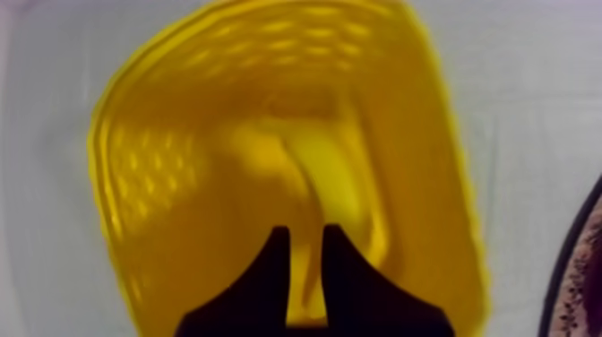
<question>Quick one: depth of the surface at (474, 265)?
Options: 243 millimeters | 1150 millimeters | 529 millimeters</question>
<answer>243 millimeters</answer>
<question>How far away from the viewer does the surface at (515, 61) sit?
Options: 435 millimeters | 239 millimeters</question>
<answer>239 millimeters</answer>
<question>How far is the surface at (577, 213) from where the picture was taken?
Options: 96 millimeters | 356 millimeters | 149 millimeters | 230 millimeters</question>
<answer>230 millimeters</answer>
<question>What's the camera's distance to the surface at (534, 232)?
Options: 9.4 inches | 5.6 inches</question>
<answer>9.4 inches</answer>
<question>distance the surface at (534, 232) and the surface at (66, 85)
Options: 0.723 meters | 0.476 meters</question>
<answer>0.476 meters</answer>
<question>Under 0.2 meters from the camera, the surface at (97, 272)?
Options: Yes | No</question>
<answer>No</answer>
